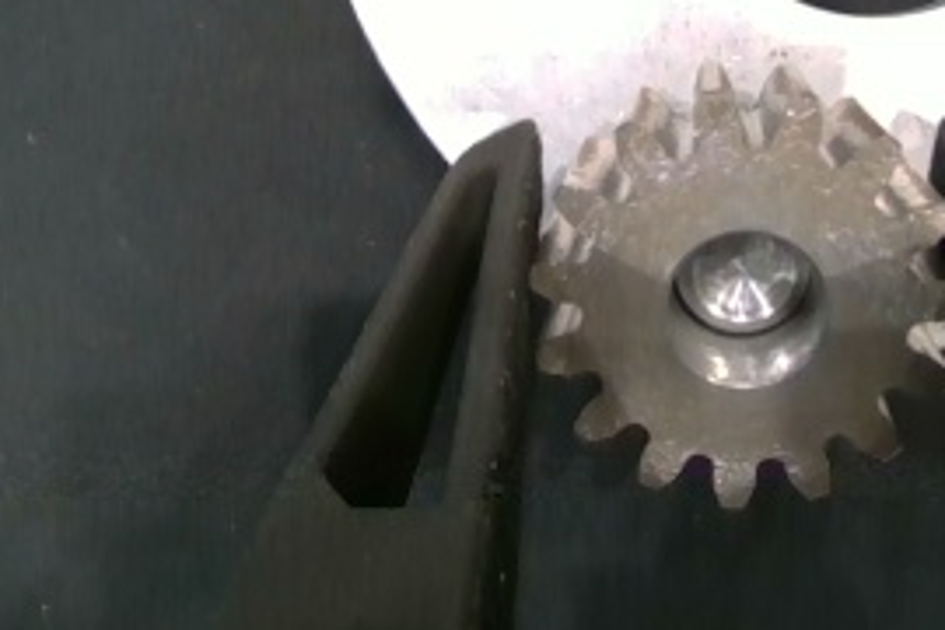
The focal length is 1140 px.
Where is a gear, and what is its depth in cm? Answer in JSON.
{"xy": [740, 278], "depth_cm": 11.0}
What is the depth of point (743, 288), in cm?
11.0
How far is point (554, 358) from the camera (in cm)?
11.0
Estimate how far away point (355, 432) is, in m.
0.083
